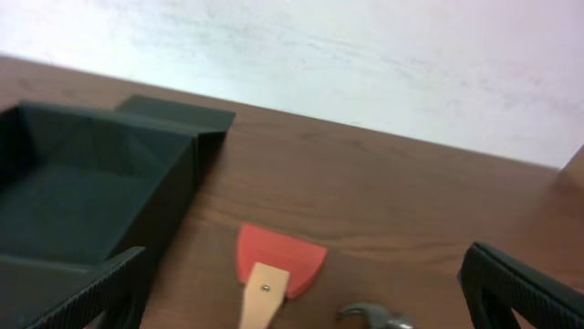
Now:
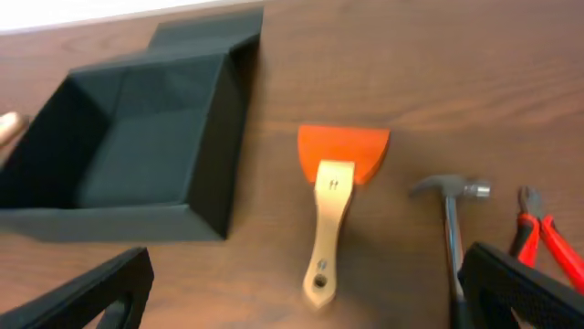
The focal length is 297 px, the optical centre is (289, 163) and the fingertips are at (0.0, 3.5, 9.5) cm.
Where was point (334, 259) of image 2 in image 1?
out of view
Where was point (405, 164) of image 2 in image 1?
[337, 285]
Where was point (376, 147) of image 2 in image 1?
[312, 262]
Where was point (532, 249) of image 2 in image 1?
out of view
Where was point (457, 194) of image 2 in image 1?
[382, 326]
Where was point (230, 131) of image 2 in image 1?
[173, 209]
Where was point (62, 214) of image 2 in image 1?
out of view
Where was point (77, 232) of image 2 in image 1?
out of view
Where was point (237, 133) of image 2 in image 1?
[178, 214]
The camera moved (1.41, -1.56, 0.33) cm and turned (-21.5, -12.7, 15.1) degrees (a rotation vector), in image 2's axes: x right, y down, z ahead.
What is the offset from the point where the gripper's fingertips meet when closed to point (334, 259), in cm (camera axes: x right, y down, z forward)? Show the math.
Match in image 1: out of view, so can't triangulate
Estimated depth ≈ 24.3 cm
Right of the camera = (x − centre x) × depth ÷ focal length = (334 − 289) × 24.3 ÷ 297 = 3.7 cm
Down from the camera = (y − centre y) × depth ÷ focal length = (259 − 163) × 24.3 ÷ 297 = 7.9 cm
Offset = (right, down, depth) − fingertips = (3.7, 7.9, 24.3) − (0.0, 3.5, 9.5) = (3.7, 4.4, 14.8) cm
Between the fingers? no
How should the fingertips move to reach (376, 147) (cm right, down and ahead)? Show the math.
Match in image 1: (312, 262)
Lens distortion: small
With the camera's turn undone = (312, 262) rotated by (21.5, 12.7, -15.1) degrees = (389, 132)
Disparity in y = 132 − 147 = -15 px
Pixels from centre = 132 − 163 = -31 px
Depth = (focal length × move down − pixels from centre × move ahead) ÷ disparity = (297 × (-1.56) − (-31) × 0.33) ÷ (-15) = (-463.32 − (-10.23)) ÷ (-15) = -453.09 ÷ (-15) = 30.2 cm
Right of the camera = (x − centre x) × depth ÷ focal length = (376 − 289) × 30.2 ÷ 297 = 8.8 cm
Down from the camera = (y − centre y) × depth ÷ focal length = (147 − 163) × 30.2 ÷ 297 = -1.6 cm
Offset = (right, down, depth) − fingertips = (8.8, -1.6, 30.2) − (0.0, 3.5, 9.5) = (8.8, -5.1, 20.7) cm
Between the fingers? no
